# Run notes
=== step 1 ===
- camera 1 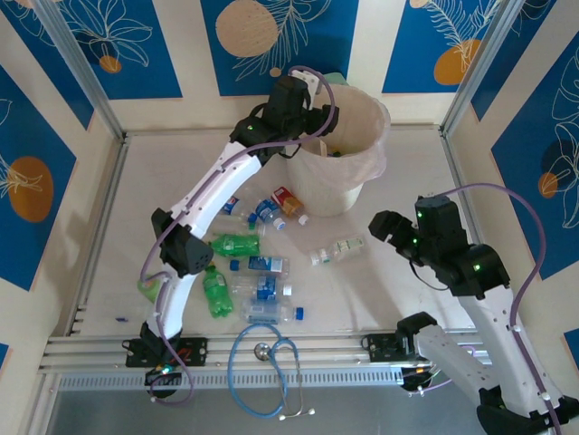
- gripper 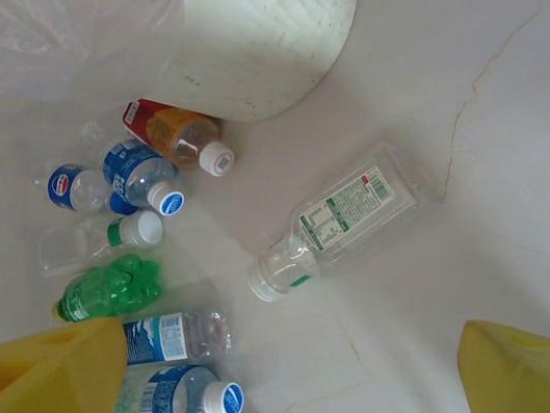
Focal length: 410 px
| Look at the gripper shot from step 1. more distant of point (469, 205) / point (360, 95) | point (360, 95) |
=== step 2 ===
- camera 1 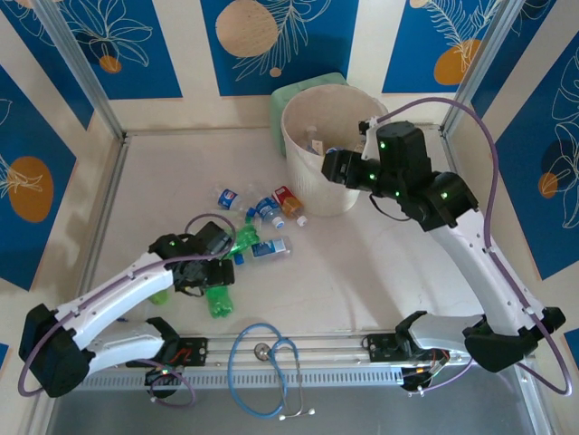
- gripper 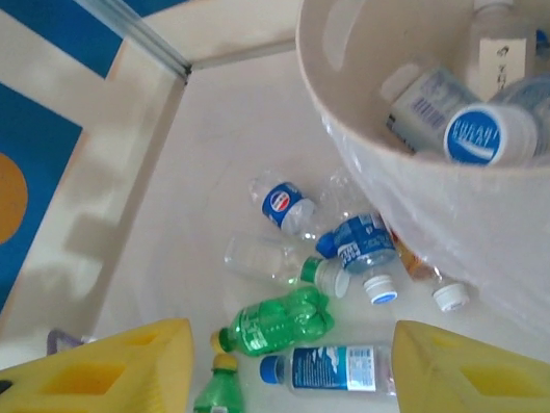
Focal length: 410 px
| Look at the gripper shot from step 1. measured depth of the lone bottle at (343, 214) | 28.6 cm |
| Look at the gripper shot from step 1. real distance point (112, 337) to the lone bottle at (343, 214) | 21.3 cm |
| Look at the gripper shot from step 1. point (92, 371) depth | 8.2 cm |
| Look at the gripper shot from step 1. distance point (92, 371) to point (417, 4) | 35.0 cm |
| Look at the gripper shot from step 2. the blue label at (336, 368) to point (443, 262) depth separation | 21.4 cm |
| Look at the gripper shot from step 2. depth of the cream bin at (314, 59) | 25.2 cm |
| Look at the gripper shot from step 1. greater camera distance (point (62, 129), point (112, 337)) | point (62, 129) |
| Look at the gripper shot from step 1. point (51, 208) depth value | 61.0 cm |
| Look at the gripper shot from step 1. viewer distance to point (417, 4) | 32.6 cm |
